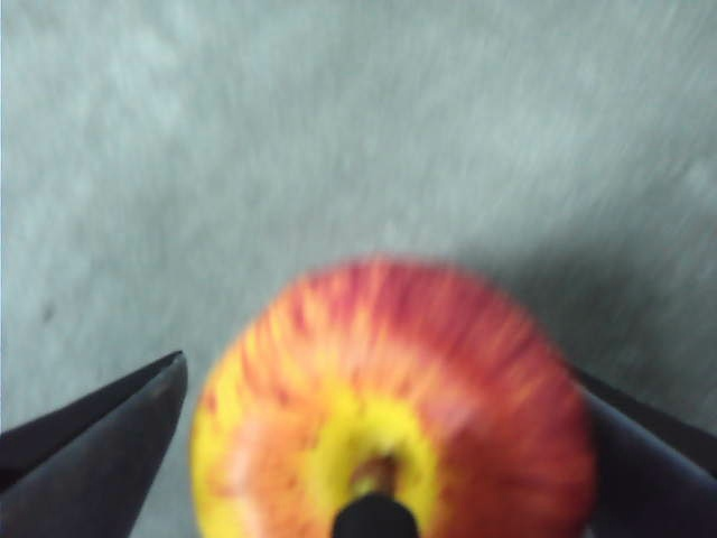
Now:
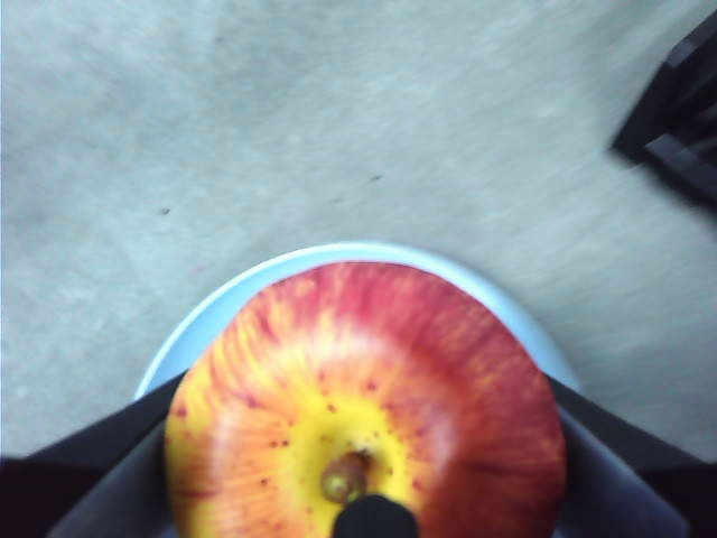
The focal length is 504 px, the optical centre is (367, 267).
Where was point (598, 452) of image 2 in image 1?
on the gripper
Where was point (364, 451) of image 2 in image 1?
moved
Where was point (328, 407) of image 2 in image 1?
moved
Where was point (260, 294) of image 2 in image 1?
moved
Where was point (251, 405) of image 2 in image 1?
moved
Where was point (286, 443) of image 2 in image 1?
moved
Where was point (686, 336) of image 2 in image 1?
out of view
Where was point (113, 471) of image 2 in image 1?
on the gripper
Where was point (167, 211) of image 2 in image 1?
out of view
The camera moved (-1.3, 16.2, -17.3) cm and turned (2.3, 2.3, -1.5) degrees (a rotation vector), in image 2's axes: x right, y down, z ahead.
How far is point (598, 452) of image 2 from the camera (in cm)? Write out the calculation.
Same point in image 1: it moves with the camera, so can't triangulate
Depth ≈ 8.8 cm
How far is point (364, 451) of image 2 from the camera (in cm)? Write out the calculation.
Same point in image 1: it moved, so can't triangulate
Depth ≈ 7.9 cm
